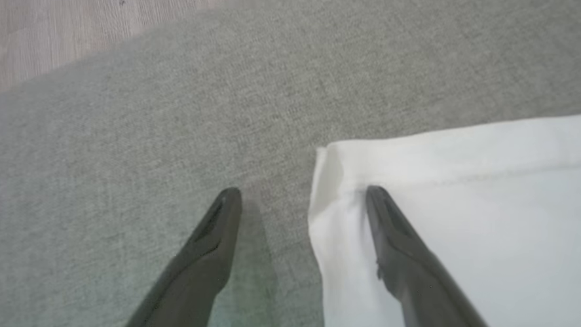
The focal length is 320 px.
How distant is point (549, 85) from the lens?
4.20 inches

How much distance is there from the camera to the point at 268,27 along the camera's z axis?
0.141m

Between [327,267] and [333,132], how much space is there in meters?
0.046

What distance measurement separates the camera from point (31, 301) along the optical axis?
0.377ft

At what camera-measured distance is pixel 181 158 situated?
123 millimetres

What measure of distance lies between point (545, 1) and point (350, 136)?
0.325 ft

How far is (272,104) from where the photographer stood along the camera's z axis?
125mm

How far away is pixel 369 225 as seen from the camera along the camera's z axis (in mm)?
98

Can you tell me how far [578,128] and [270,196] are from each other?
0.104m

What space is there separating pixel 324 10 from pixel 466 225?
10.4 centimetres

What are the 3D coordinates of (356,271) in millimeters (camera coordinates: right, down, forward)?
(20, 33, 96)

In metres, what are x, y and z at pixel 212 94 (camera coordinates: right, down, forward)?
(-0.032, -0.028, 0.132)

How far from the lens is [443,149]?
106 millimetres

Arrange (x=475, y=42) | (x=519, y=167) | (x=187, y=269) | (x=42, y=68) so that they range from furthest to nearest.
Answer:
(x=42, y=68) > (x=475, y=42) > (x=519, y=167) > (x=187, y=269)

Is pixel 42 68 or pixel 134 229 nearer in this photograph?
pixel 134 229

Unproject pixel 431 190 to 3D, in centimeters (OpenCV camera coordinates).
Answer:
(4.6, 0.9, 10.3)

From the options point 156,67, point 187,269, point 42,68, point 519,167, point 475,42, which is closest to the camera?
point 187,269

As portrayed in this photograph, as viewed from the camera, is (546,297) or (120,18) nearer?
(546,297)

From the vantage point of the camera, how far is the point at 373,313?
0.301ft

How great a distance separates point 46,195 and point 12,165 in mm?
27

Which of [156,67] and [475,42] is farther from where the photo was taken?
[156,67]

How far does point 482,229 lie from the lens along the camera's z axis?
93 millimetres

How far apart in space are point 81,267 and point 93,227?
0.048 ft
